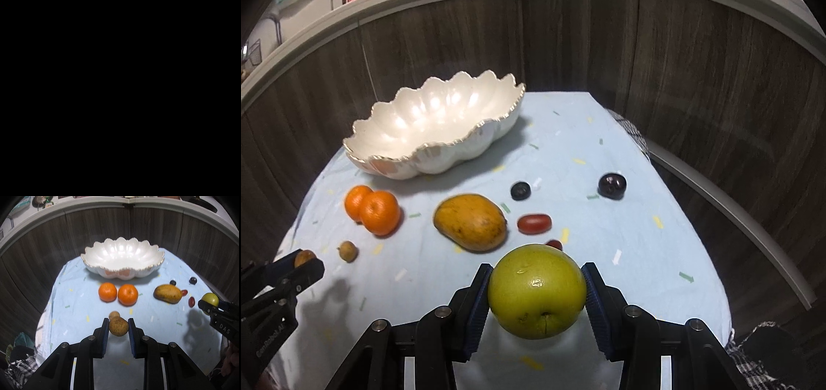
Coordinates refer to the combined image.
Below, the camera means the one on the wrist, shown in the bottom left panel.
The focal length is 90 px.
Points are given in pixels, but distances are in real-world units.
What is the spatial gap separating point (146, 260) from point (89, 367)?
0.358 m

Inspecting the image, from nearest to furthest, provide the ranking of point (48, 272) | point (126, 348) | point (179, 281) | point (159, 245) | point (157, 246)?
point (126, 348), point (179, 281), point (157, 246), point (48, 272), point (159, 245)

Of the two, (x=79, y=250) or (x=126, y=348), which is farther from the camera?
(x=79, y=250)

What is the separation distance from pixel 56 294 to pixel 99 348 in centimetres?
25.9

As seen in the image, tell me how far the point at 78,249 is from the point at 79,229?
121 millimetres

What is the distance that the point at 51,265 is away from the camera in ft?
1.225

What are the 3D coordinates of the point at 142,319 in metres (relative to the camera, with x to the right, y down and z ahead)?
(0.051, 0.046, 0.186)

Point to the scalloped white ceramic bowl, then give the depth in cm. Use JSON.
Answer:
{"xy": [122, 258], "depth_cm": 35.3}

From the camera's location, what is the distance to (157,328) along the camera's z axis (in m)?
0.168

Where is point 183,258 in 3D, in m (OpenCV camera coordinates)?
(0.375, -0.227, 0.398)

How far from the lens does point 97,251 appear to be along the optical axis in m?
0.338

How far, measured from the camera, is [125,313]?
0.198 meters

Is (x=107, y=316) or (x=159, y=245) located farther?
(x=159, y=245)

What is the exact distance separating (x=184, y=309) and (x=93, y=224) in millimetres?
575

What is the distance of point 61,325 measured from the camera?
179mm

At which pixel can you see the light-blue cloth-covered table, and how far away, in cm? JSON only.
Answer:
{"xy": [71, 300], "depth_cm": 22.6}

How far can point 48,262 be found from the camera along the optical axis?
34.9 centimetres

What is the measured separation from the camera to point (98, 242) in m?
0.340

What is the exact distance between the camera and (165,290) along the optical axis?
0.653 feet
